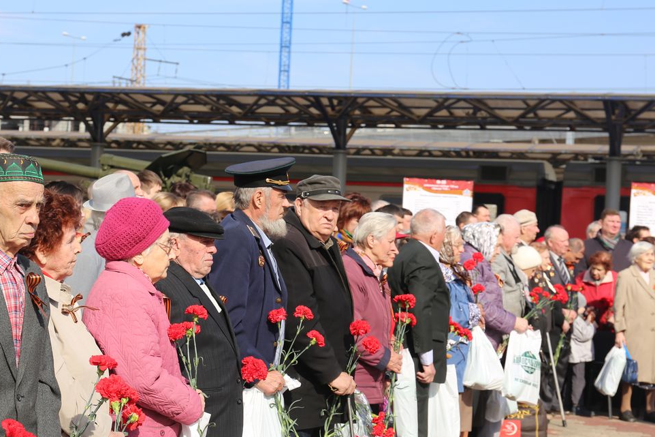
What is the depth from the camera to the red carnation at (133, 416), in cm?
345.3
